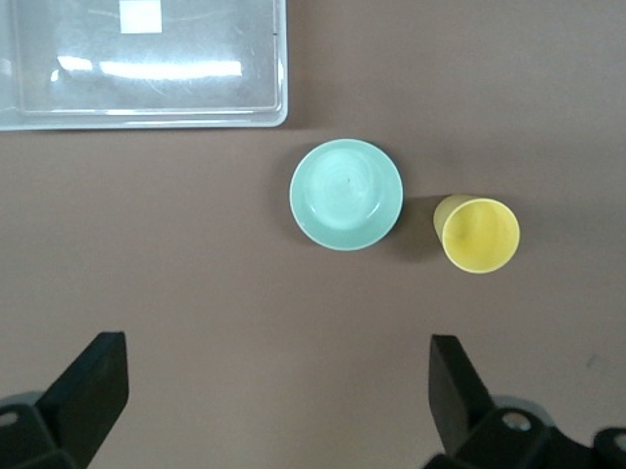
The mint-green bowl located at (347, 194) is located 43.9 centimeters from the end effector's fingertips.
